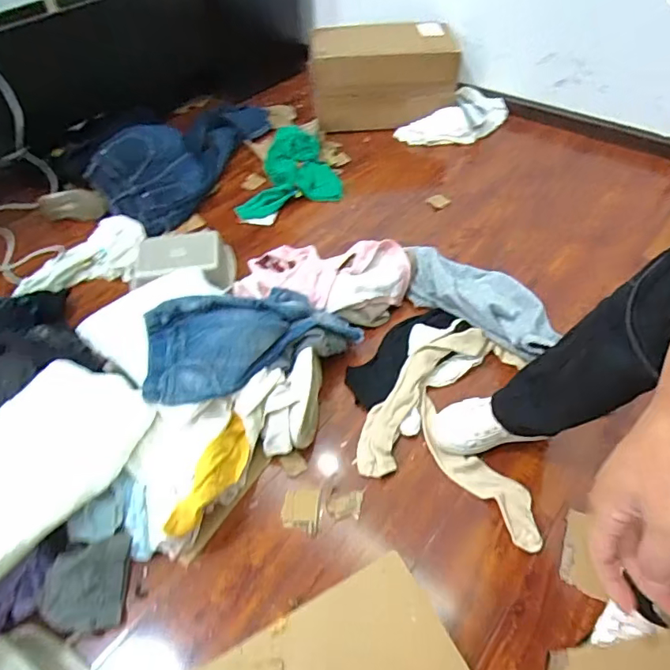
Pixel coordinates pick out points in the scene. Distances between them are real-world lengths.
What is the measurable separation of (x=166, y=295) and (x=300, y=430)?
18.86 inches

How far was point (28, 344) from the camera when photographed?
1031 millimetres

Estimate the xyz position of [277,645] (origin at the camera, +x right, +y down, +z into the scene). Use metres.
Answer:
(-0.086, 0.465, 0.745)

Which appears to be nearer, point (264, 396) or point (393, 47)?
point (264, 396)

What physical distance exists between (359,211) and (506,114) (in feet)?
2.465

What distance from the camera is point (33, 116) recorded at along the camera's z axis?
5.727ft

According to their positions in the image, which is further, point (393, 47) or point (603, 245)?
point (393, 47)

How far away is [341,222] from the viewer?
1.475m

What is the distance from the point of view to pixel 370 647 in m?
0.745

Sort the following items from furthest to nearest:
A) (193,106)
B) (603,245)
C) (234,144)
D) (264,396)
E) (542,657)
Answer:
1. (193,106)
2. (234,144)
3. (603,245)
4. (264,396)
5. (542,657)

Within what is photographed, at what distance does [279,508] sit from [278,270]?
0.577 metres

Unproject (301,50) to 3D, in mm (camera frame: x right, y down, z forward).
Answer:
(-171, -1447, 2532)

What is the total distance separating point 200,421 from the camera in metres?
0.915

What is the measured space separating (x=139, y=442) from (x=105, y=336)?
310 millimetres

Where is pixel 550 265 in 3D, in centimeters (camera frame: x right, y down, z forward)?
(56.7, -18.2, 131.0)

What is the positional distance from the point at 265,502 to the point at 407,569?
0.892 ft

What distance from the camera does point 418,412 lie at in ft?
3.245

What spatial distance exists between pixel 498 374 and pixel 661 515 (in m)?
0.796

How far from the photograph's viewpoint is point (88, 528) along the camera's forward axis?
0.840 metres

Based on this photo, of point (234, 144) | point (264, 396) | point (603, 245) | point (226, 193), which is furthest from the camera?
point (234, 144)

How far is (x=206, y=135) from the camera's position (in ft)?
5.780

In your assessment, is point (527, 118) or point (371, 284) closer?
point (371, 284)

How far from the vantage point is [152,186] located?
1.544 m
